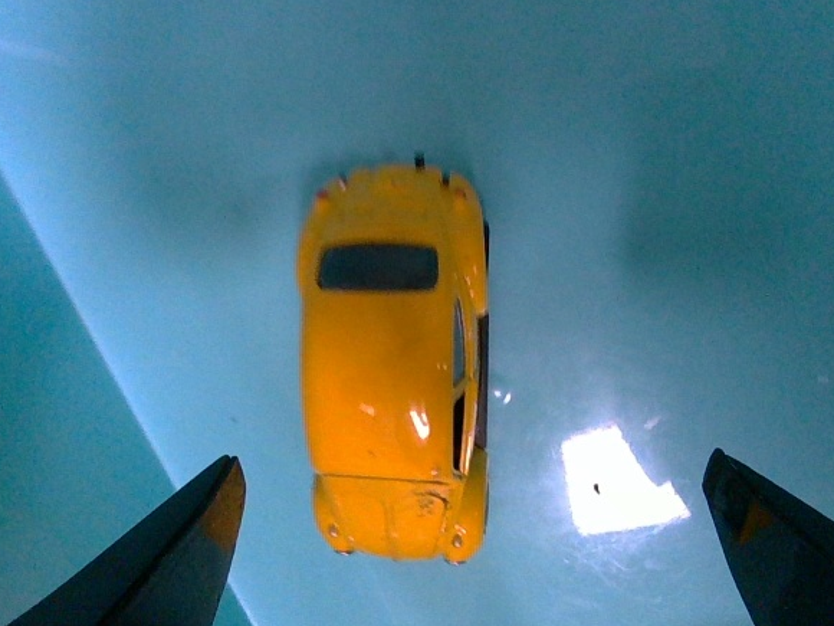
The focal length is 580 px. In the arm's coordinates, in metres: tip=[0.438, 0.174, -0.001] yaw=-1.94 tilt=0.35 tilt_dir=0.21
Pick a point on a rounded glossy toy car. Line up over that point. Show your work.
Rounded glossy toy car: pixel (393, 245)
Spot straight below the gripper: (476, 411)
Offset right in the picture ≈ -0.019 m
Offset up in the picture ≈ 0.036 m
Picture right, in the arm's axes = (cos(yaw), sin(yaw)) = (cos(-1.94), sin(-1.94)) = (-0.361, -0.933)
Picture up, in the arm's axes = (-sin(yaw), cos(yaw)) = (0.933, -0.361)
Move = offset right · picture right + offset up · picture up = -0.019 · (-0.361, -0.933) + 0.036 · (0.933, -0.361) = (0.040, 0.005) m
Target = tip + move = (0.438, 0.174) + (0.040, 0.005) = (0.478, 0.179) m
Distance to move = √(0.040² + 0.005²) = 0.040 m
Lined up already (within 0.02 m)? 0.040 ≥ 0.02, so no
